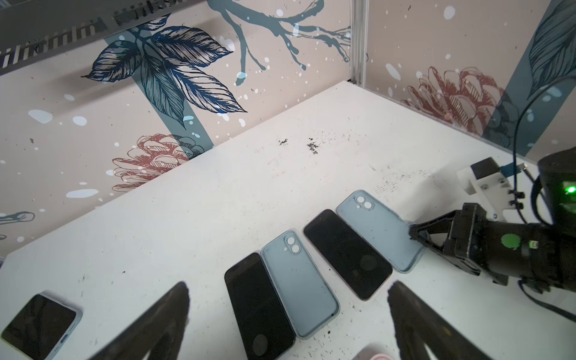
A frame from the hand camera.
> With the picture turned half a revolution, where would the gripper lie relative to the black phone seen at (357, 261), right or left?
Right.
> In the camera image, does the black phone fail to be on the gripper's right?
No.
